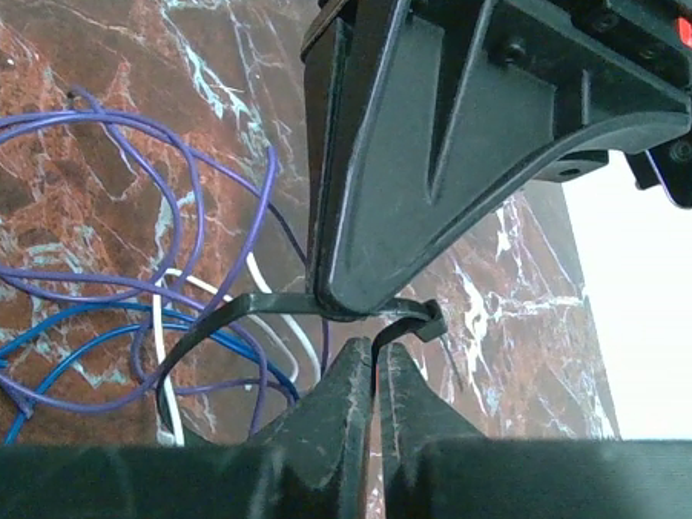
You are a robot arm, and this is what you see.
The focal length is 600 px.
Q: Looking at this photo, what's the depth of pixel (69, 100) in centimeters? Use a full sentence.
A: The estimated depth of pixel (69, 100) from the camera is 19.0 cm.
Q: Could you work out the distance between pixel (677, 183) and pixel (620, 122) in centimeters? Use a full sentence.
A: Measured point to point, pixel (677, 183) and pixel (620, 122) are 7.1 cm apart.
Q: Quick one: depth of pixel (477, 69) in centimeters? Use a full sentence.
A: Along the camera's viewing axis, pixel (477, 69) is 14.8 cm out.
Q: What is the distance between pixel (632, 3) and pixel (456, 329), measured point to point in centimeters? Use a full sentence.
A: As the crow flies, pixel (632, 3) to pixel (456, 329) is 23.1 cm.
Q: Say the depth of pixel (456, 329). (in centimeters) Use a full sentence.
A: Looking through the camera, pixel (456, 329) is about 35.4 cm away.
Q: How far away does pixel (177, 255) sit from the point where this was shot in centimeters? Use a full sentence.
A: Pixel (177, 255) has a depth from the camera of 20.5 cm.
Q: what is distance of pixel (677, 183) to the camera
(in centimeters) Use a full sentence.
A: The estimated depth of pixel (677, 183) from the camera is 21.0 cm.
